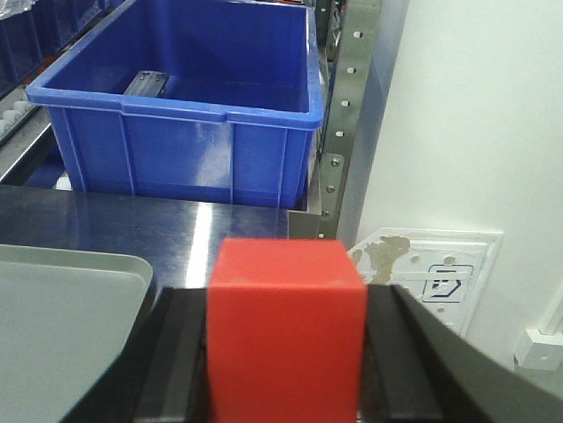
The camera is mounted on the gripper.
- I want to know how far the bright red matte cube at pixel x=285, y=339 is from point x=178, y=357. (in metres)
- 0.021 m
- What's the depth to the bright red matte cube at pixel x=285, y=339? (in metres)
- 0.090 m
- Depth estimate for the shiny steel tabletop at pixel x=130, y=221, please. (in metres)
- 0.542 m
